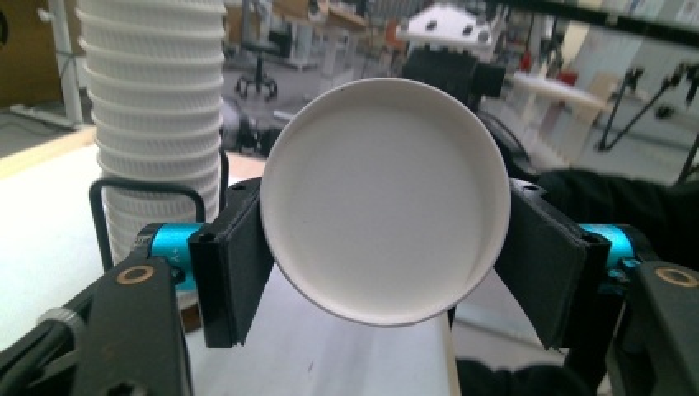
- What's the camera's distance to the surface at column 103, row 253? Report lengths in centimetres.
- 25.0 cm
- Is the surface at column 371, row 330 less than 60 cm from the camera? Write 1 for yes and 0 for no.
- 1
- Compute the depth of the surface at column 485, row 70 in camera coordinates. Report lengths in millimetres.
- 202 mm
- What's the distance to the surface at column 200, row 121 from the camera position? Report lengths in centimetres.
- 22.6 cm
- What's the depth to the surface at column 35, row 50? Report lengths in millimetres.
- 2002 mm
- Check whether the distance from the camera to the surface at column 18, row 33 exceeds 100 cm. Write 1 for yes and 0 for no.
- 1
